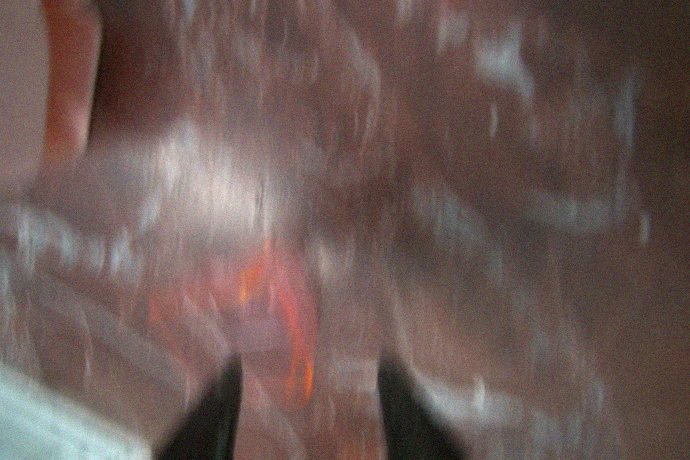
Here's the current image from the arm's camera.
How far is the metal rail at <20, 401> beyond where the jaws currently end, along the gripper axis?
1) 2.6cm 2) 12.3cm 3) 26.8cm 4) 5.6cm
4)
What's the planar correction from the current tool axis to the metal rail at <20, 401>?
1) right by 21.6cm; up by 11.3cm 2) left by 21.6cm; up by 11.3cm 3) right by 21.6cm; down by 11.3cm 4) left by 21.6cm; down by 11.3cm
4)
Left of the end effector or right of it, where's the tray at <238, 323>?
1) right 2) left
2)
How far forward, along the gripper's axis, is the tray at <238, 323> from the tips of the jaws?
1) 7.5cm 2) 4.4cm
2)
